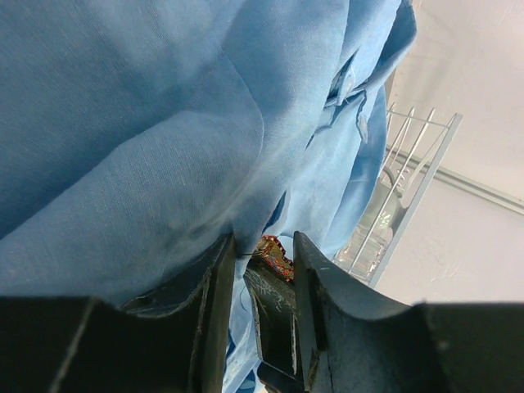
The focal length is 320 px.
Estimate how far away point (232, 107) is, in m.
0.107
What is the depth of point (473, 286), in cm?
81.5
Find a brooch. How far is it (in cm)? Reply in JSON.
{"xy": [277, 256], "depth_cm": 15.2}
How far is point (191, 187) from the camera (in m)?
0.096
